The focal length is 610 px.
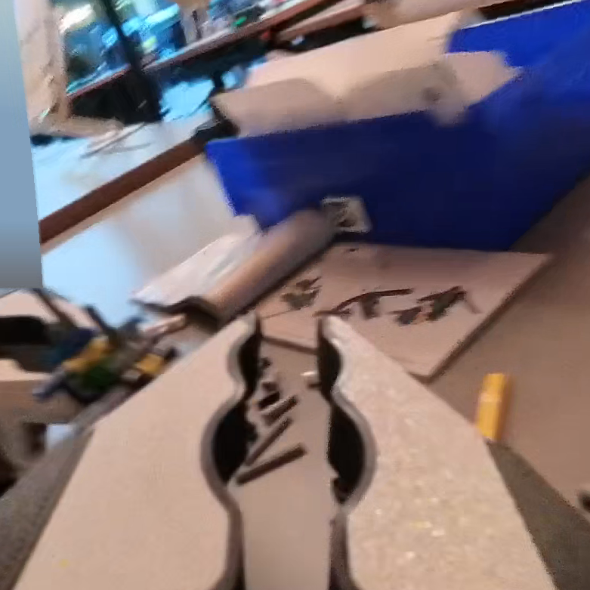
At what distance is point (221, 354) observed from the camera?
4.52 inches

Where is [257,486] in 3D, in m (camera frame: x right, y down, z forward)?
(-0.019, 0.097, 0.291)

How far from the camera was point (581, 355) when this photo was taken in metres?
0.293

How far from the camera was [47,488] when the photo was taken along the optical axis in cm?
8.2

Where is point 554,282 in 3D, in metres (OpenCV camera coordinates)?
(0.150, -0.004, 0.358)

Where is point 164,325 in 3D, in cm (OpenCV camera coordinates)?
(-10.7, 2.9, 49.2)

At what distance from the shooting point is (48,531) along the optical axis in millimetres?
75

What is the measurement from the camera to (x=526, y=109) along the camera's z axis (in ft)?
1.270

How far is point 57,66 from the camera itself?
1398 millimetres

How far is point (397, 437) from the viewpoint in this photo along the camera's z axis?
0.093 metres

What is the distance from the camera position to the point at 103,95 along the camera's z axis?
4504mm

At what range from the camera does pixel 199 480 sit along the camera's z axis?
84 mm
